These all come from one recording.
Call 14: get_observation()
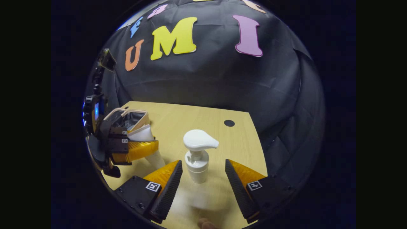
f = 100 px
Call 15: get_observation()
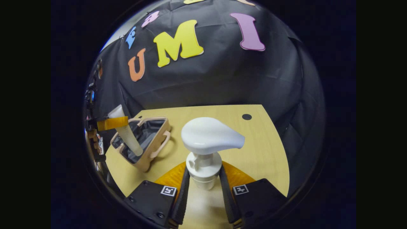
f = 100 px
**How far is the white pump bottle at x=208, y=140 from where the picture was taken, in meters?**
0.077

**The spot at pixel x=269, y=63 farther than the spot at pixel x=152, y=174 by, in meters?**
0.102

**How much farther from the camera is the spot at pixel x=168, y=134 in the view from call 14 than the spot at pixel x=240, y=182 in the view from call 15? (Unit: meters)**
0.375

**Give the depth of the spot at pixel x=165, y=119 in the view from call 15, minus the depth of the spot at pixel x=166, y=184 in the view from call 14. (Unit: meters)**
0.429

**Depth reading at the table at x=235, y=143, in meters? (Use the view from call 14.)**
0.408

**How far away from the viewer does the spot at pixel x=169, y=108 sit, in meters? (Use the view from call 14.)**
0.668

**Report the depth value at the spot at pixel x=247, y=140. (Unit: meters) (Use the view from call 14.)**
0.416

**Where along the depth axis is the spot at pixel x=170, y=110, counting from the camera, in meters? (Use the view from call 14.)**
0.641

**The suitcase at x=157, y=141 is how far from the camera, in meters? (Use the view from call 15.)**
0.414

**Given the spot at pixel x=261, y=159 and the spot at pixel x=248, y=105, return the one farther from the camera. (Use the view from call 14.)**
spot at pixel x=248, y=105

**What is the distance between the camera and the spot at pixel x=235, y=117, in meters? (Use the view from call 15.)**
0.545

